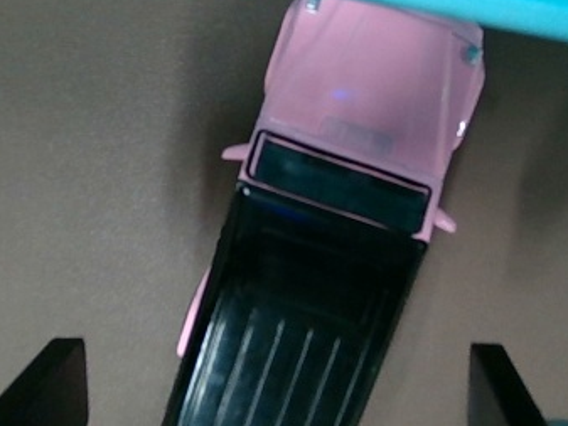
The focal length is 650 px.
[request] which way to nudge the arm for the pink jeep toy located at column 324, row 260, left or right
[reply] Confirmed: right.
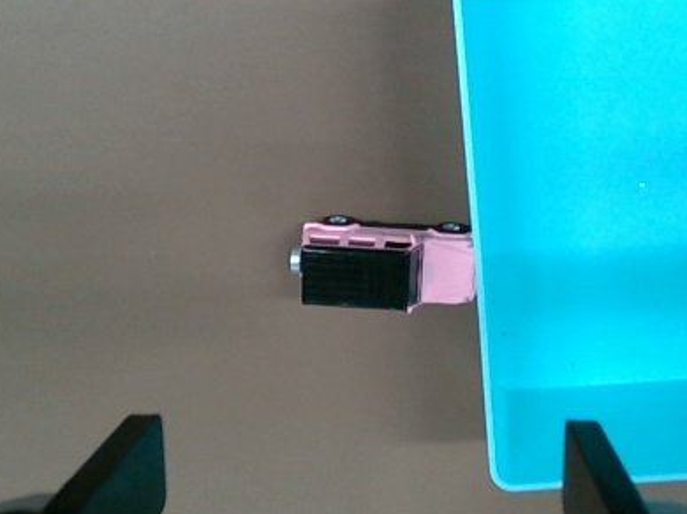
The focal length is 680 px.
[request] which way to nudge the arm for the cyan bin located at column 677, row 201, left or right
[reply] Confirmed: right.
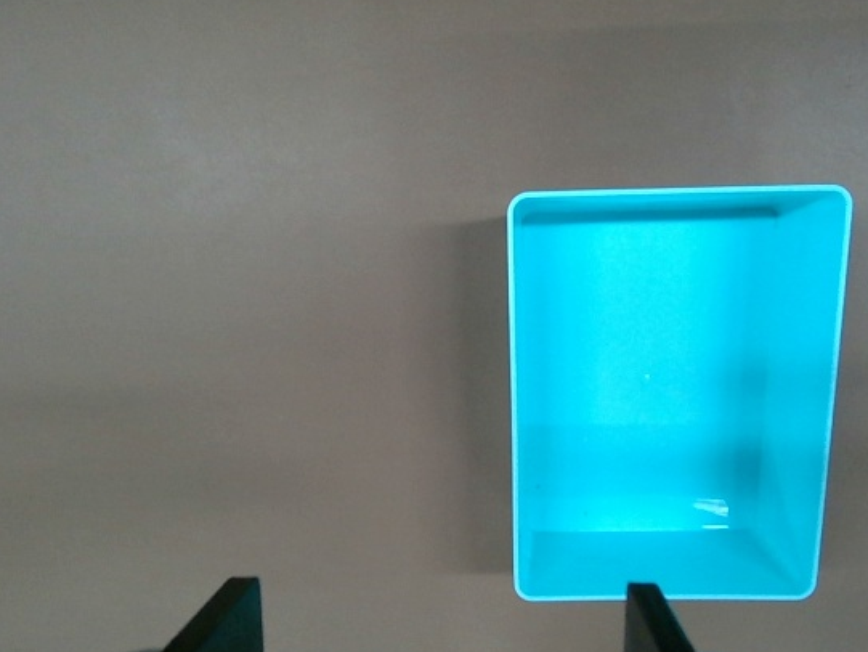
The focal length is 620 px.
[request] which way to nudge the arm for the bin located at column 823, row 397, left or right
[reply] Confirmed: right.
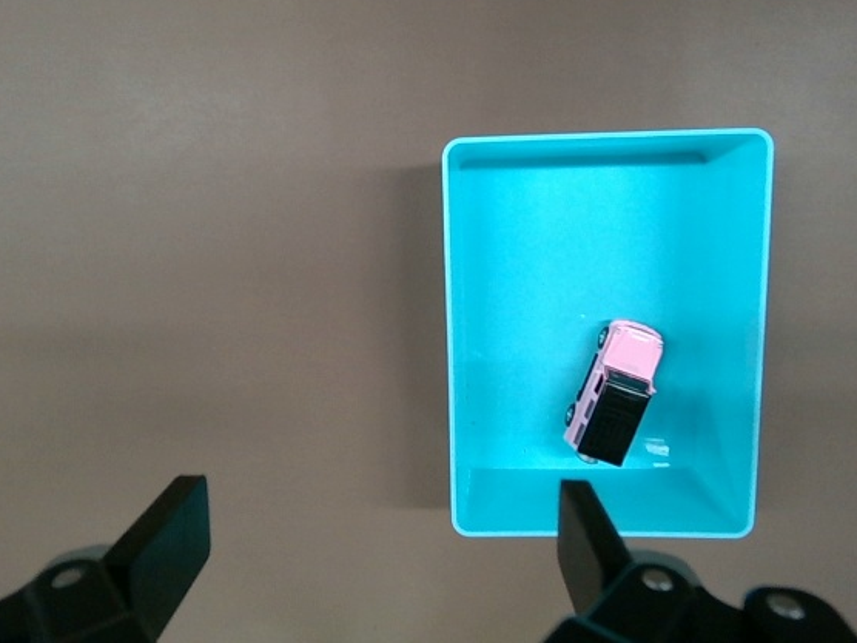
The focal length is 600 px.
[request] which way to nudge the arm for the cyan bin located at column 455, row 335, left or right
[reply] Confirmed: right.
